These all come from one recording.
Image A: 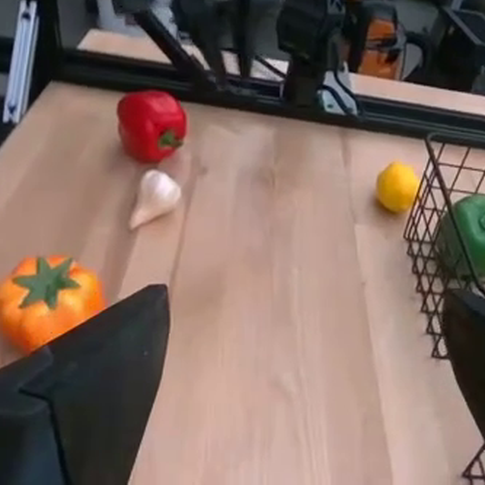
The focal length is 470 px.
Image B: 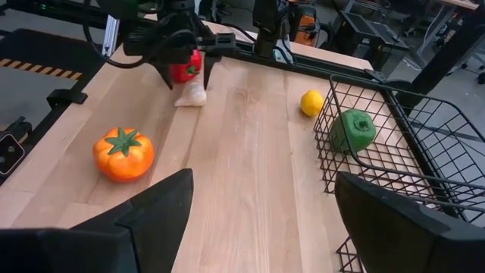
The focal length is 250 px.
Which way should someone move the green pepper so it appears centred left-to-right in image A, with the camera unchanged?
left

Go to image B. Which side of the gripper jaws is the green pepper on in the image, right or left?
right

